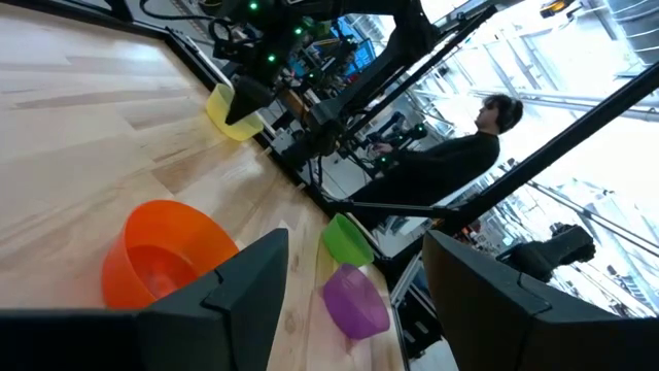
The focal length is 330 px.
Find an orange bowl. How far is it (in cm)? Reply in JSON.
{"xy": [172, 245], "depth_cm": 31.3}
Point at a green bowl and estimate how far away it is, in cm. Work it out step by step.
Pixel: (346, 243)
Edge pixels: (327, 224), (366, 263)
Size in the image = sqrt((366 - 327)^2 + (263 - 224)^2) = 55 px
True size ≈ 10.9 cm
Depth = focal length * true size / size in the image = 330 * 10.9 / 55 = 65.4 cm
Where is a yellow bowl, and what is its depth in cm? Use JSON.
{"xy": [248, 127], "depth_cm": 63.1}
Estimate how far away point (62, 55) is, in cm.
37.9
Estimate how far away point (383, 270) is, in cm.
83.0
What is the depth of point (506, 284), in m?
0.068
